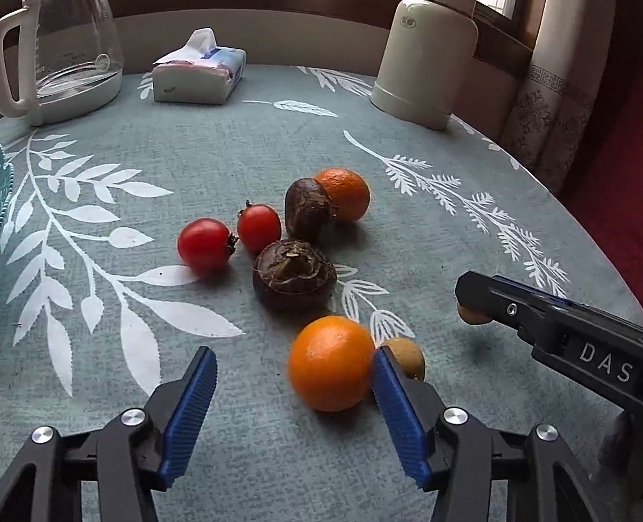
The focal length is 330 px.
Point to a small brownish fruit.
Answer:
(406, 356)

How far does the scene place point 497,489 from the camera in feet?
0.364

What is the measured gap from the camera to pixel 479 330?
183 millimetres

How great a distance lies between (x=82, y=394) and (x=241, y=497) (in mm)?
82

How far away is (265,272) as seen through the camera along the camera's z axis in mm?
157

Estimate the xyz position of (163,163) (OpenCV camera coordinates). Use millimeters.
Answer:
(-125, -79, 232)

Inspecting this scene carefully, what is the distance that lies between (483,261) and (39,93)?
50.1 cm

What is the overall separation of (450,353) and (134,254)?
189 mm

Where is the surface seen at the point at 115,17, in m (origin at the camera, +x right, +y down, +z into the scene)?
(-0.346, -0.439, 0.368)

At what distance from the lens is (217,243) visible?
0.163 metres

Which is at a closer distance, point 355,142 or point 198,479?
point 198,479

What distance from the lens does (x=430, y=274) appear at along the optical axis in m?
0.208

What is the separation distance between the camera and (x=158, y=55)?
45.2cm

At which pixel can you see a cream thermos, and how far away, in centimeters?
(428, 47), 35.1 centimeters

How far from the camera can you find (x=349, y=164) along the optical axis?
0.285 m

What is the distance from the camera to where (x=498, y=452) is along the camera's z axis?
6.5cm

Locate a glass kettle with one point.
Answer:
(64, 58)

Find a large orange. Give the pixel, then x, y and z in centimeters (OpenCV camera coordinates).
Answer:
(329, 362), at (0.3, 3.7, 11.6)

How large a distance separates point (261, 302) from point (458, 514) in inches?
5.38

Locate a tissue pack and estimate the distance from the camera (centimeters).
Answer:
[200,74], 31.0 centimeters

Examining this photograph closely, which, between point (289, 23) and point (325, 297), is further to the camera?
point (289, 23)
